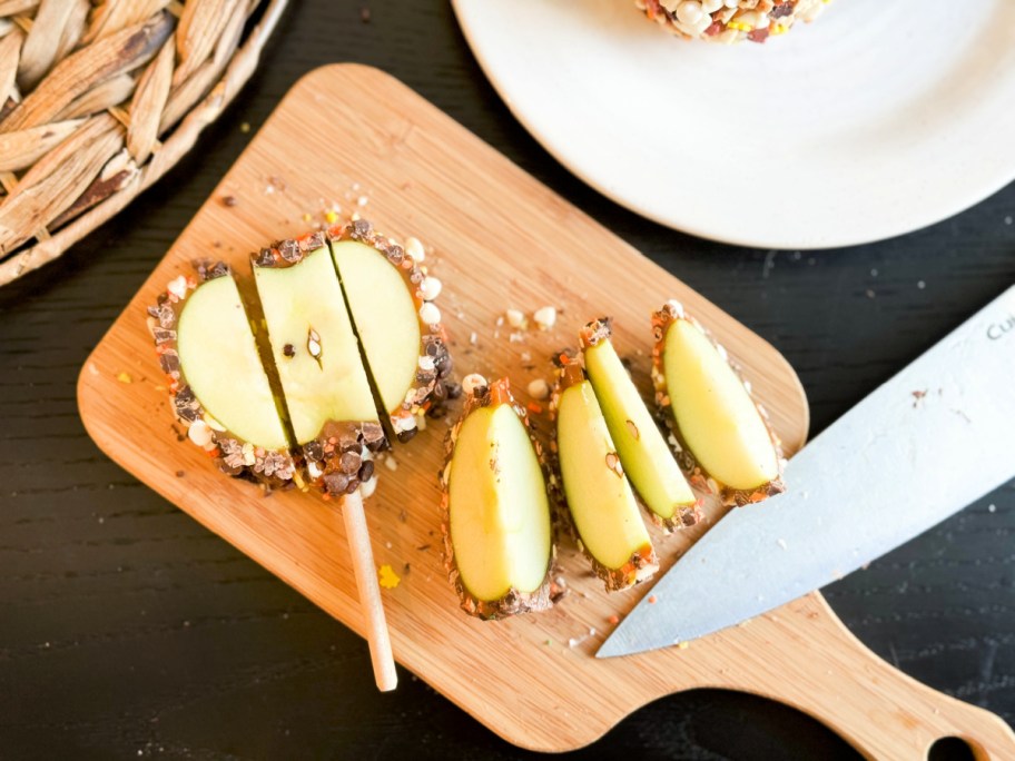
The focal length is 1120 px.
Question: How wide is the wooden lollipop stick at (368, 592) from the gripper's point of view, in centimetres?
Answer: ~0.6 cm

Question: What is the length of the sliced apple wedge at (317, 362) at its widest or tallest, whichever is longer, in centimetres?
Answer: ~7.5 cm

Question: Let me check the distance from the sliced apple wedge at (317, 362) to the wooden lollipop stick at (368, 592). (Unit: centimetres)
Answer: ~7.0 cm

